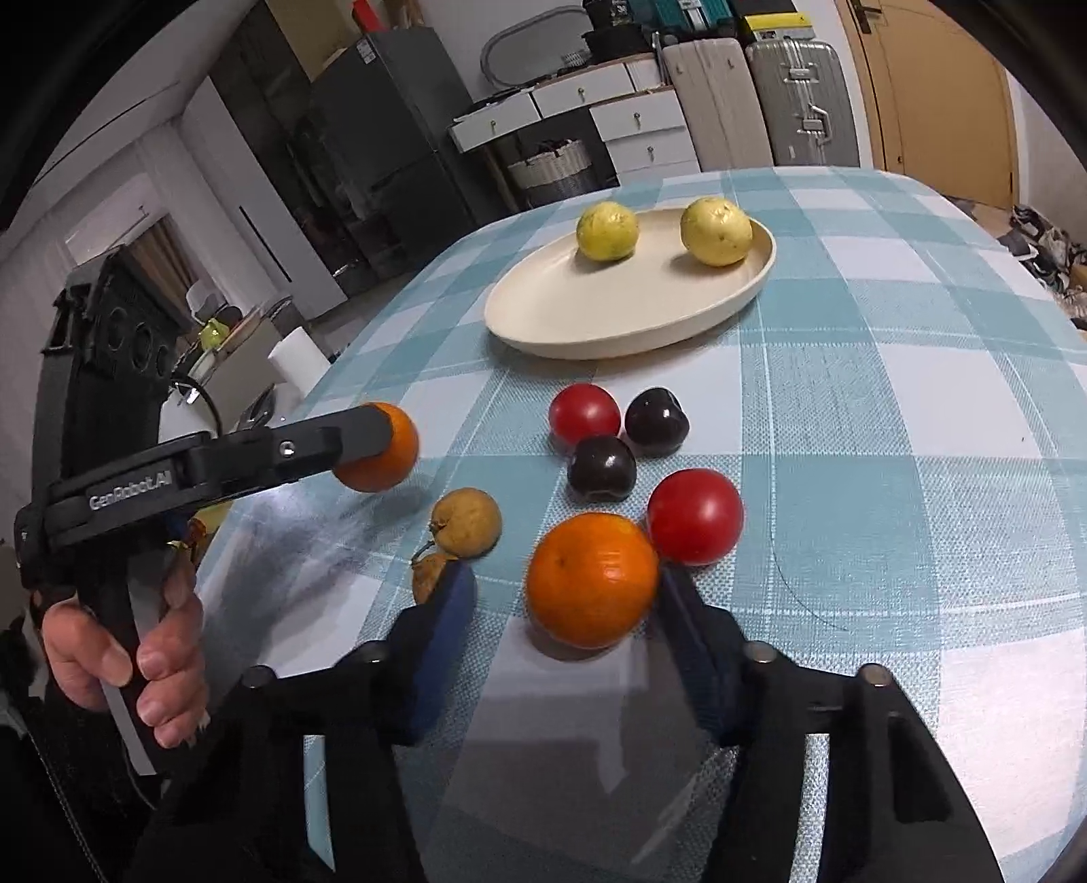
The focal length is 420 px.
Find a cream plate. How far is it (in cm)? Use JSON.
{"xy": [560, 305], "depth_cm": 27.8}
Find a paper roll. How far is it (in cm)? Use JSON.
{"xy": [296, 356], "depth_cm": 52.6}
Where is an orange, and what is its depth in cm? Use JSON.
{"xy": [590, 581], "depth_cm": 10.7}
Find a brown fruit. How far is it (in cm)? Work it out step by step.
Pixel: (466, 519)
Edges: (432, 534), (499, 512)
Size in pixels = sqrt((499 - 432)^2 + (534 - 512)^2) = 71 px
Real size: about 2.8 cm
Distance = focal length * real size / size in pixels = 420 * 2.8 / 71 = 16.6 cm
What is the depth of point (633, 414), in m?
0.160
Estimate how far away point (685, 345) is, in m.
0.207
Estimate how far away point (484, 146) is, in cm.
144.5
